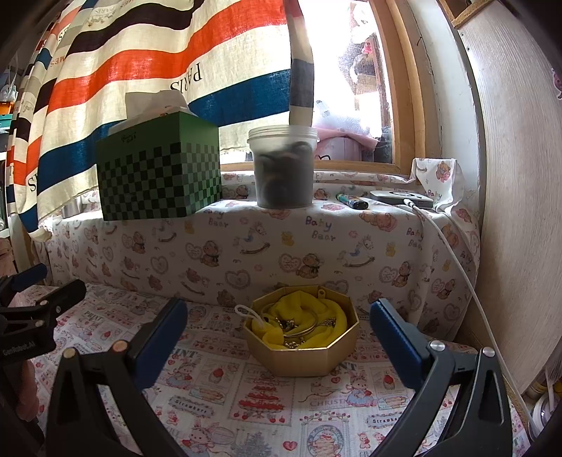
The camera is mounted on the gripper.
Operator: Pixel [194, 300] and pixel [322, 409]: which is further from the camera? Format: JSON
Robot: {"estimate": "pixel [194, 300]"}
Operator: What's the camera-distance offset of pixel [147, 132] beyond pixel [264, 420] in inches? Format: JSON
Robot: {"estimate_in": 3.2}
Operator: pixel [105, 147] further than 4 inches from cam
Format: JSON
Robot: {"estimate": true}
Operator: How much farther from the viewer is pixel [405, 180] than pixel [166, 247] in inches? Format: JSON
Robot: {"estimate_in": 2.0}
